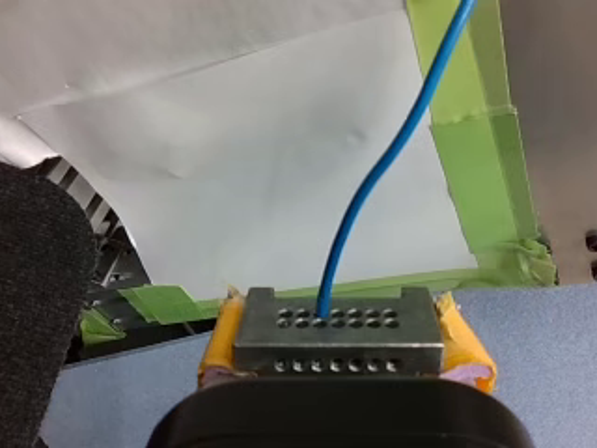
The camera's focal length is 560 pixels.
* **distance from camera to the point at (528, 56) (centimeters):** 26.0
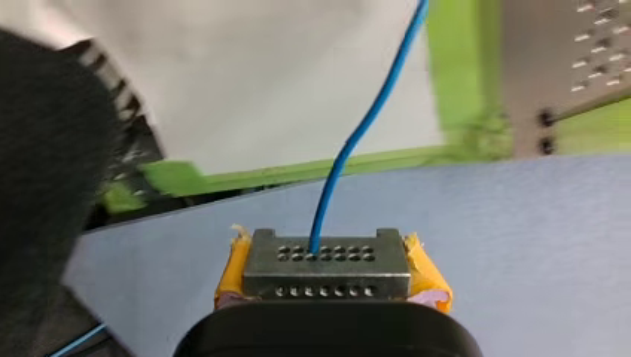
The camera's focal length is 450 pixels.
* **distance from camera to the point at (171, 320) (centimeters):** 59.4
